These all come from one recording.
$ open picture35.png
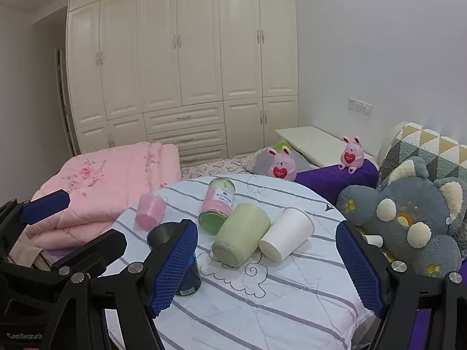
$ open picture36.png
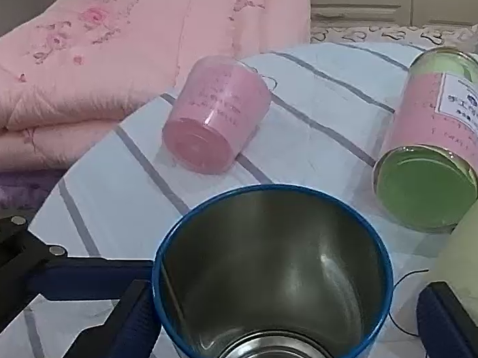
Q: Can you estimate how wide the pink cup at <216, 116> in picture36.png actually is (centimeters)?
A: 6.0
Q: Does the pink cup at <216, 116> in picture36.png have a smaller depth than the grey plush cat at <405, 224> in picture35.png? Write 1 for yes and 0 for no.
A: 1
